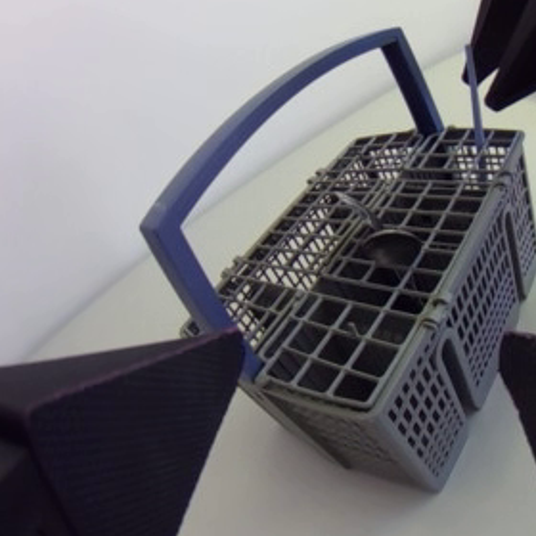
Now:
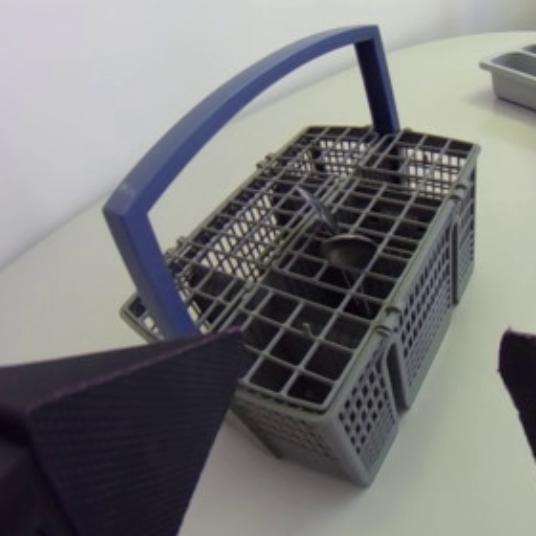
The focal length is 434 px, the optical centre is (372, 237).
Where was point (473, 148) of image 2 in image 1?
[517, 135]
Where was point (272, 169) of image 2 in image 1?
[323, 183]
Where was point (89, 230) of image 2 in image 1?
hidden
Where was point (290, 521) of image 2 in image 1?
[358, 532]
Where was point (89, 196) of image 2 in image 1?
hidden
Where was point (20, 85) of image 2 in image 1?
[78, 136]
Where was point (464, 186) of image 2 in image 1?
[510, 173]
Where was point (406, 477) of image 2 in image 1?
[477, 481]
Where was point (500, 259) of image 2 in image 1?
out of view
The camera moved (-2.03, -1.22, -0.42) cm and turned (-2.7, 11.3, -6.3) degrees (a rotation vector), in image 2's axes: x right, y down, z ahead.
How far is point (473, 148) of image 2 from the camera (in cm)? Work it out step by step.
Same point in image 1: (517, 135)
Lens distortion: too large to triangulate
Estimated depth: about 28.7 cm
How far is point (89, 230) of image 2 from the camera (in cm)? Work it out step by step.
Same point in image 1: hidden, so can't triangulate
Estimated depth: about 51.3 cm
